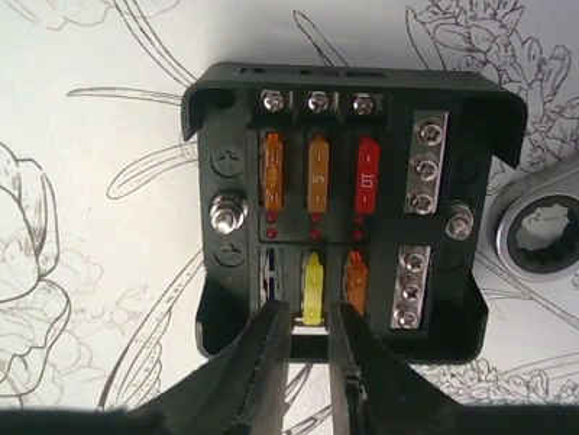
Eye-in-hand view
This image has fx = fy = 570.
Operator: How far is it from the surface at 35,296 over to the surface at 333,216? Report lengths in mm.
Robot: ~116 mm
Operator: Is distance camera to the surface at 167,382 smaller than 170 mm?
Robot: No
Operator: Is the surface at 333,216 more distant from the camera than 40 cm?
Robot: No
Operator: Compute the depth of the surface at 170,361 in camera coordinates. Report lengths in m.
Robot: ~0.216 m
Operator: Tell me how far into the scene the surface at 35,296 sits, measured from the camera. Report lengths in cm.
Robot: ~20.6 cm
